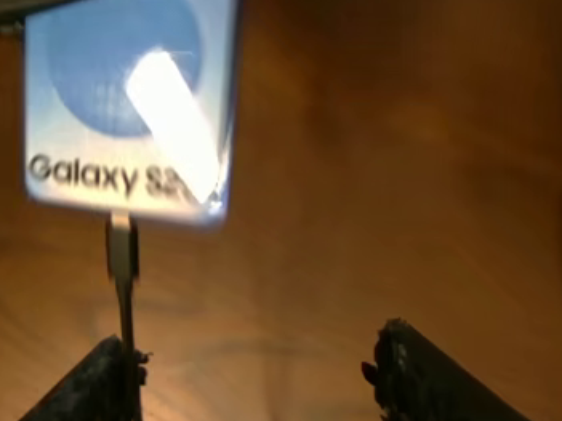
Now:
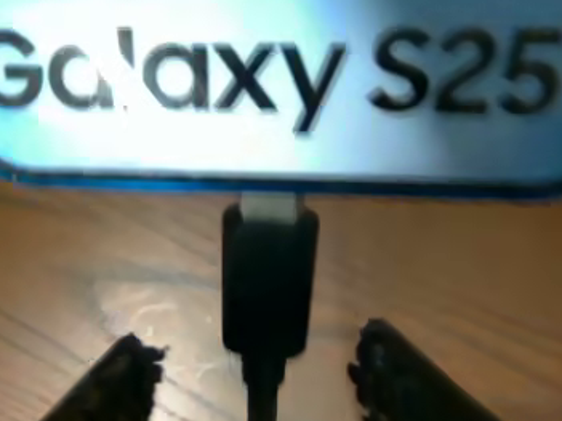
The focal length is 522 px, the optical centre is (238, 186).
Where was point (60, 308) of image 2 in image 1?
[67, 327]
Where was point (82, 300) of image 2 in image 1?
[83, 321]
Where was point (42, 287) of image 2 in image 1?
[56, 311]
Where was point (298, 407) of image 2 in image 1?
[236, 405]
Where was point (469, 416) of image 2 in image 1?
on the gripper
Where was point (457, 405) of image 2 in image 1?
on the gripper
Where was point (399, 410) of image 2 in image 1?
on the gripper
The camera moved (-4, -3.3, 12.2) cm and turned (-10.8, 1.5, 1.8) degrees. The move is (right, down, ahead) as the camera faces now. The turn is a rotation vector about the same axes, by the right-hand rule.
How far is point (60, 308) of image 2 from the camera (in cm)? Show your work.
Same point in image 1: (67, 327)
Lens distortion: small
Corrected for the turn = (67, 327) rotated by (10.8, -1.5, -1.8) degrees = (61, 231)
Disparity in y = 231 - 308 = -77 px
Pixels from centre = 231 - 186 = 45 px
Depth = (focal length * move down - pixels from centre * move ahead) / disparity = (522 * (-3.3) - 45 * 12.2) / (-77) = (-1722.6 - 549) / (-77) = -2271.6 / (-77) = 29.5 cm
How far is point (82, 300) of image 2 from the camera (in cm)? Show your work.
Same point in image 1: (83, 321)
Lens distortion: small
Corrected for the turn = (83, 321) rotated by (10.8, -1.5, -1.8) degrees = (76, 225)
Disparity in y = 225 - 300 = -75 px
Pixels from centre = 225 - 186 = 39 px
Depth = (focal length * move down - pixels from centre * move ahead) / disparity = (522 * (-3.3) - 39 * 12.2) / (-75) = (-1722.6 - 475.8) / (-75) = -2198.4 / (-75) = 29.3 cm
